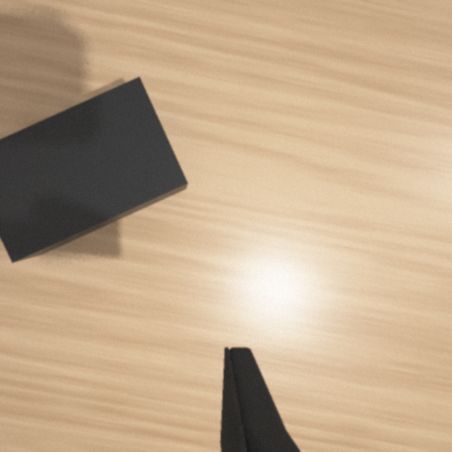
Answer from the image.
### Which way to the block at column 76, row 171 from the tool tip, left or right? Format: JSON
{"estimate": "left"}

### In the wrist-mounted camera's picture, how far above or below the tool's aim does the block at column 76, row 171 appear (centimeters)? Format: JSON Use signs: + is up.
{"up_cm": 4.1}

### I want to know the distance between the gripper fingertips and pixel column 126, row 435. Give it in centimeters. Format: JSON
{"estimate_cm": 14.9}

